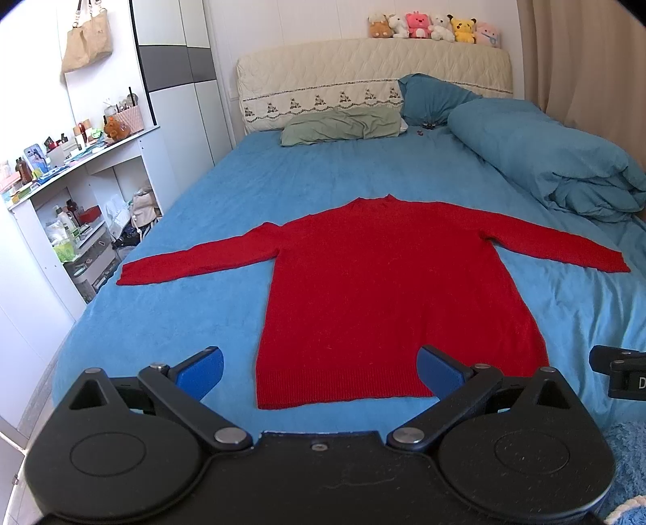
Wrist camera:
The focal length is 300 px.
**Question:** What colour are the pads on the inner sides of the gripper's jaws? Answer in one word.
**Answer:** Blue

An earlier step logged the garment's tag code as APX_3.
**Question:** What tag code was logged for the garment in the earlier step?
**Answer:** APX_3

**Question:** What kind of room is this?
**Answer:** It is a bedroom with a large bed and a side shelf unit.

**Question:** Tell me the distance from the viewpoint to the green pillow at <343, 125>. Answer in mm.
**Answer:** Roughly 1431 millimeters.

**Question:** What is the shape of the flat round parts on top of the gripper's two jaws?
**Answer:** Circular discs

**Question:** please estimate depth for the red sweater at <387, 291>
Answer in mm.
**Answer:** I'd say 503 millimeters.

